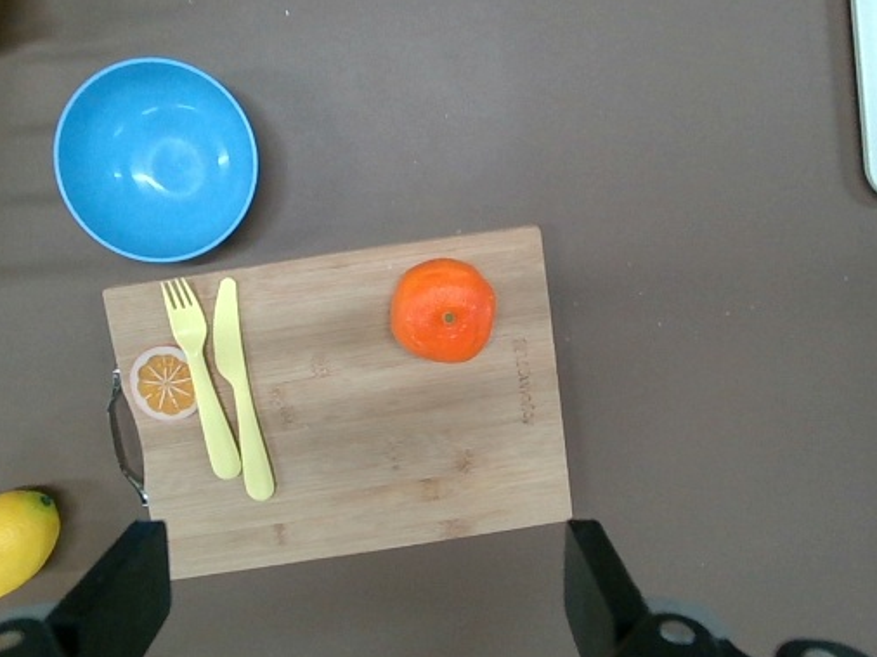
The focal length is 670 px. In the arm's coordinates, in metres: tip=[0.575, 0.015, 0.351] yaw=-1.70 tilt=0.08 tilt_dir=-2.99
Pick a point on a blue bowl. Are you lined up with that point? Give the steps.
Blue bowl: pixel (158, 158)
Going straight down, the gripper lands at: (386, 287)
Error right in the picture ≈ -0.162 m
Error up in the picture ≈ 0.099 m
Picture right, in the arm's axes = (cos(yaw), sin(yaw)) = (cos(-1.70), sin(-1.70)) = (-0.129, -0.992)
Picture up, in the arm's axes = (-sin(yaw), cos(yaw)) = (0.992, -0.129)
Move = error right × picture right + error up × picture up = -0.162 × (-0.129, -0.992) + 0.099 × (0.992, -0.129) = (0.119, 0.148) m
Target = tip + move = (0.575, 0.015) + (0.119, 0.148) = (0.694, 0.163) m
Distance to move = √(0.119² + 0.148²) = 0.190 m
Lined up (within 0.02 m)? 0.190 ≥ 0.02, so no
